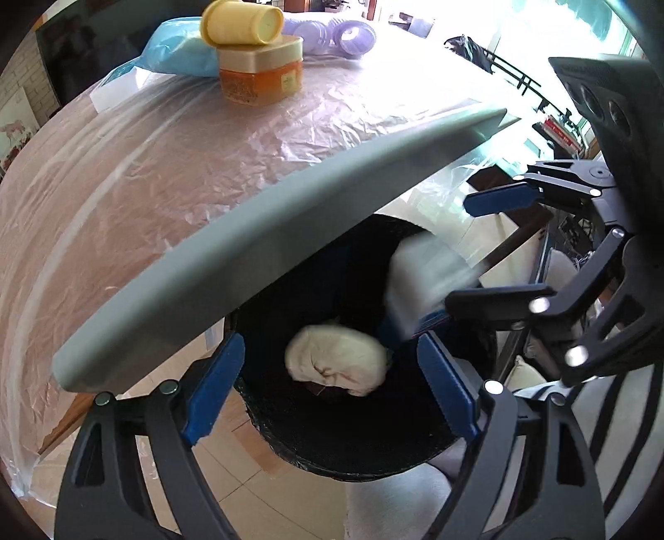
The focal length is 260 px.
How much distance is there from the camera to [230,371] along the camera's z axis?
0.097 m

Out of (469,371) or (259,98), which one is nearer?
(469,371)

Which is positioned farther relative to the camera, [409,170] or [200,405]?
[409,170]

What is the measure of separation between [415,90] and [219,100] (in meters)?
0.137

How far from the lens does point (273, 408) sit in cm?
17.4

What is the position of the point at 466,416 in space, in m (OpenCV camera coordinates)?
(0.044, 0.046, 0.063)

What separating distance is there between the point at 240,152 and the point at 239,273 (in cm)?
6.3

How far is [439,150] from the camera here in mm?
107

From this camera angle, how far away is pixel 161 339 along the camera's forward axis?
6.5 centimetres

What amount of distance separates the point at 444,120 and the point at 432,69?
15.7 centimetres

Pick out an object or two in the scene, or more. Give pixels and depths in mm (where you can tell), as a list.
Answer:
- yellow cup (240, 20)
- crumpled white wad (338, 359)
- blue packet (179, 52)
- amber jar (261, 72): 99 mm

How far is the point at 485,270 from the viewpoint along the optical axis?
0.817 metres

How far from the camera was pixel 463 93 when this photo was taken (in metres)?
0.162

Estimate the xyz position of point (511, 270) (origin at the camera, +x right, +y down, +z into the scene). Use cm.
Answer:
(87.6, -1.2, 100.1)

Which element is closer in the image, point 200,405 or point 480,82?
point 200,405

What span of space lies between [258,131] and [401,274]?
0.392ft

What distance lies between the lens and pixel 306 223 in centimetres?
7.9

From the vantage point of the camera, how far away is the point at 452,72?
0.625ft
